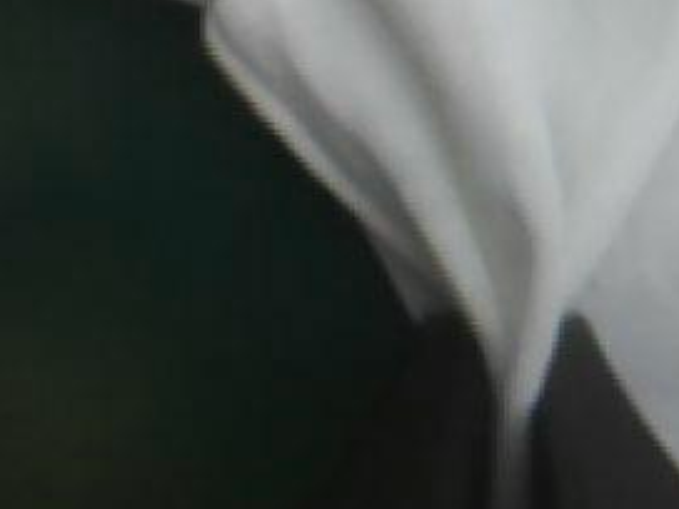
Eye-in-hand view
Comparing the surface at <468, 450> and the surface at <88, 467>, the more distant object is the surface at <88, 467>.
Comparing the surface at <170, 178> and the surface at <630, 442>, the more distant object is the surface at <170, 178>.
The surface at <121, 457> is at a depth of 13.3 cm.
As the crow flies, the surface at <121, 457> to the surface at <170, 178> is 2.9 cm.
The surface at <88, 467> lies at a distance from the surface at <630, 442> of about 6.2 cm.
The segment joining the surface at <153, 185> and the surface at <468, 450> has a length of 4.8 cm.
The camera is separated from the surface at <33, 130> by 12.6 cm.
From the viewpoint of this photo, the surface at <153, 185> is 12.7 cm away.
